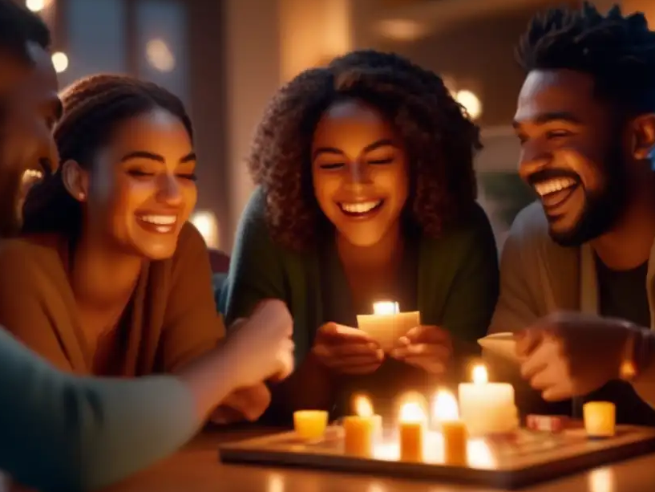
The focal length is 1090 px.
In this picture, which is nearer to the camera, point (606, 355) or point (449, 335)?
point (606, 355)

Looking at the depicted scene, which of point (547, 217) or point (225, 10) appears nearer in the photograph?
point (547, 217)

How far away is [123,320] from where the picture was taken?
155 centimetres

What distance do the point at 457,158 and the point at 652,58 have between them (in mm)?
347

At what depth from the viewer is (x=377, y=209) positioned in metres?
1.70

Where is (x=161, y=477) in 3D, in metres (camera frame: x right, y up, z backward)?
(-0.18, -0.25, -1.16)

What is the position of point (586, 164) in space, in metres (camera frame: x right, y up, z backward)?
(0.38, 0.12, -1.59)

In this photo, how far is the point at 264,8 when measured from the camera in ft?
12.9

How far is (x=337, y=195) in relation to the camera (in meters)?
1.70

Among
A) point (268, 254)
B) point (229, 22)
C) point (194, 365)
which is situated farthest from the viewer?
point (229, 22)

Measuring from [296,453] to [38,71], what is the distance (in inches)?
19.8

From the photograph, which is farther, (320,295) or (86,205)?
(320,295)

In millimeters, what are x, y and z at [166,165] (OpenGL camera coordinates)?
(-216, 108, -1468)

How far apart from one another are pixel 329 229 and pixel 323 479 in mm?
756

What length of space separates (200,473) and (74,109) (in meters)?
0.59

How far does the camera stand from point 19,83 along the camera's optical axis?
1.17 m

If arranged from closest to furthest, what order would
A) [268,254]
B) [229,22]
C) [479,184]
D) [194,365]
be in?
[194,365] → [268,254] → [479,184] → [229,22]

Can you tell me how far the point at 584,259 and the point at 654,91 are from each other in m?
0.27

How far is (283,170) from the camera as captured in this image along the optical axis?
180cm

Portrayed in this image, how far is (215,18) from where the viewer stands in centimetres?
428

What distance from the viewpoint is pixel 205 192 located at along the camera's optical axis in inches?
164

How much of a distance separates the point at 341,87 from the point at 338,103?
31 millimetres

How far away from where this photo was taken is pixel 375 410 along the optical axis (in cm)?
175
